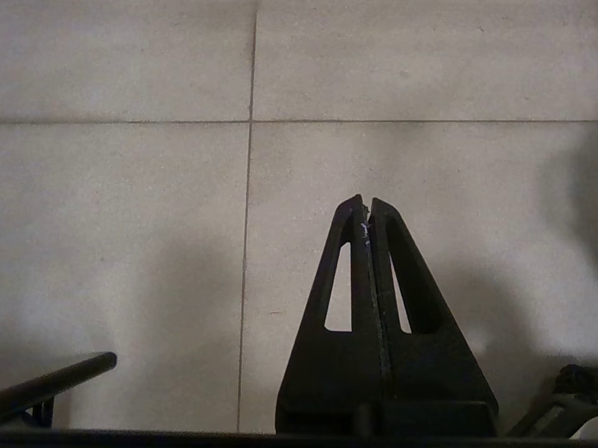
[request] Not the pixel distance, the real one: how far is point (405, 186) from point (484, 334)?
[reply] 24.9 centimetres
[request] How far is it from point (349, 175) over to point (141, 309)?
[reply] 37.9 centimetres
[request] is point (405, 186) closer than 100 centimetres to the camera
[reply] yes
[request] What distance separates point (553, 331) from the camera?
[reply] 56.5 centimetres
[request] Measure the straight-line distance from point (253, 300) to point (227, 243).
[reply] 9.6 centimetres
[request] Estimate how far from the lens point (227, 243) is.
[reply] 63.5 centimetres
